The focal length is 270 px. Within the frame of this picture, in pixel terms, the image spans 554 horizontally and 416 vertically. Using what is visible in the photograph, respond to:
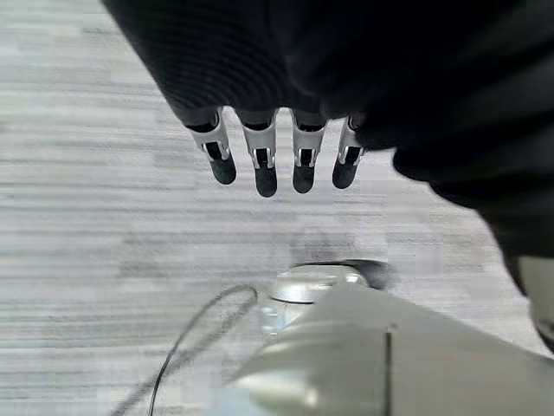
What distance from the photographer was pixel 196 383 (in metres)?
0.499

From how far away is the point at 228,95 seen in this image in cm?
8.2

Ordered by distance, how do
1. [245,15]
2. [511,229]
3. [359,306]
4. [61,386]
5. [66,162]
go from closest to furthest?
[245,15] < [511,229] < [359,306] < [61,386] < [66,162]

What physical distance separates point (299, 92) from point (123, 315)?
569mm

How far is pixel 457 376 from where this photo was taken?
0.402 ft

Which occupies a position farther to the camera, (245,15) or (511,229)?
(511,229)

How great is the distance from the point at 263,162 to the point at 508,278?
2.297 feet

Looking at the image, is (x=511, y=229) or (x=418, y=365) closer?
(x=511, y=229)

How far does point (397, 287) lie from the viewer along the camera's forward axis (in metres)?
0.569

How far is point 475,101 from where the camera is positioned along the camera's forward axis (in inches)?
2.56

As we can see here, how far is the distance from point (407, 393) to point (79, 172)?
67.7 centimetres

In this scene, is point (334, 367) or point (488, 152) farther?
point (334, 367)

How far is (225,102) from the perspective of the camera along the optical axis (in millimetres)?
86

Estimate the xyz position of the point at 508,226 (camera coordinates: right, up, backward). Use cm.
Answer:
(7.7, -0.1, -9.3)

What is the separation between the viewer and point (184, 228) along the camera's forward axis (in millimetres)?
550

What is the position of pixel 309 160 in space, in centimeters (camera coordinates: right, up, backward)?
(1.6, 3.8, -16.5)

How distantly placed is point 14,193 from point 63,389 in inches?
15.35

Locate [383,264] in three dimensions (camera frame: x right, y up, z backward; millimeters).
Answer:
(211, -87, -573)

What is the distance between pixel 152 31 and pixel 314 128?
82mm

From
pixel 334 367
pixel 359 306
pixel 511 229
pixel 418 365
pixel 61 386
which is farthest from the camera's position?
pixel 61 386

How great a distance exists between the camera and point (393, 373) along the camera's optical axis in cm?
13.8

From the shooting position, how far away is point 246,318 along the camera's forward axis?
1.724ft

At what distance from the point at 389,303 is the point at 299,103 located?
171 millimetres
